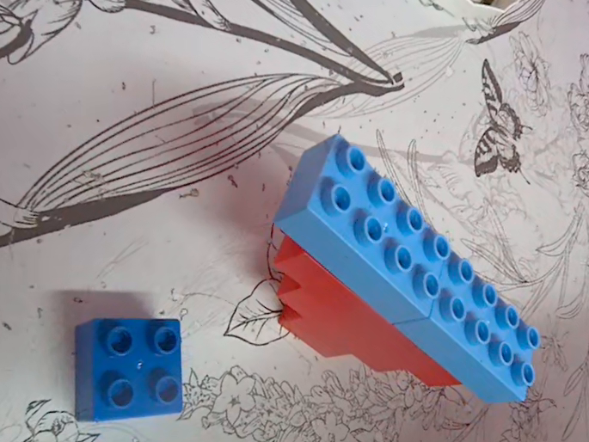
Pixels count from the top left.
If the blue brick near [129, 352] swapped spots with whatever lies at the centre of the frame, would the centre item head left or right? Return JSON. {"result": "left"}
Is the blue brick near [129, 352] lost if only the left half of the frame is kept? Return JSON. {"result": "no"}
